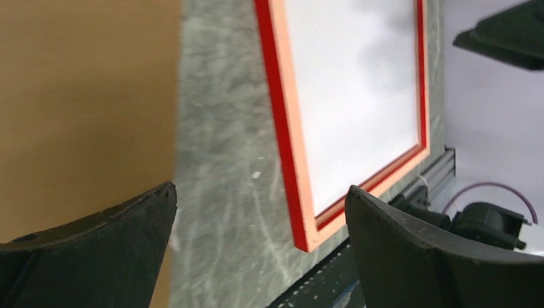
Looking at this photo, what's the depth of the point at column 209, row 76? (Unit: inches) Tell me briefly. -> Roughly 8.6 inches.
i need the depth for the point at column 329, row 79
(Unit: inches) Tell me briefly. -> About 12.5 inches from the camera.
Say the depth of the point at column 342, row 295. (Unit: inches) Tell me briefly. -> Roughly 14.7 inches.
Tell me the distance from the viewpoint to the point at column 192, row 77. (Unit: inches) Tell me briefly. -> I'd estimate 8.3 inches.
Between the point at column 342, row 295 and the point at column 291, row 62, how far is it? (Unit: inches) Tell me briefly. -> Looks like 11.8 inches.
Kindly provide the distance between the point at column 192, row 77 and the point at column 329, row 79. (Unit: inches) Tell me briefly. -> Roughly 6.5 inches in a straight line.
